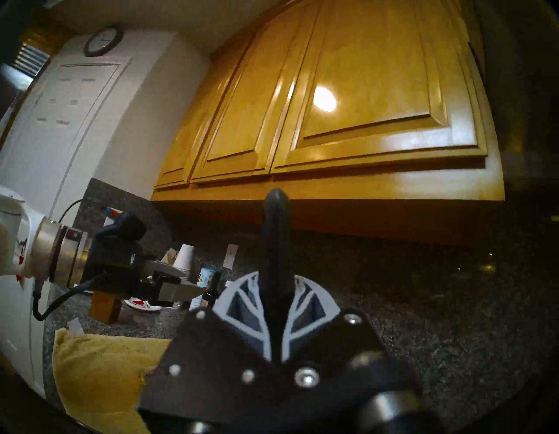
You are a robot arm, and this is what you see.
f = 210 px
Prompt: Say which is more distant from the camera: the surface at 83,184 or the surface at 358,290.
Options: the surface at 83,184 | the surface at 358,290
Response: the surface at 83,184

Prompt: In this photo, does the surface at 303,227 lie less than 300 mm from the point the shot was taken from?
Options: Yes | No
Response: No

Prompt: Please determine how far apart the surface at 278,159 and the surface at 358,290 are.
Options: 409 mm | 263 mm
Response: 409 mm

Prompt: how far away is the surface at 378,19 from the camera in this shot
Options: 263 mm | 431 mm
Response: 431 mm

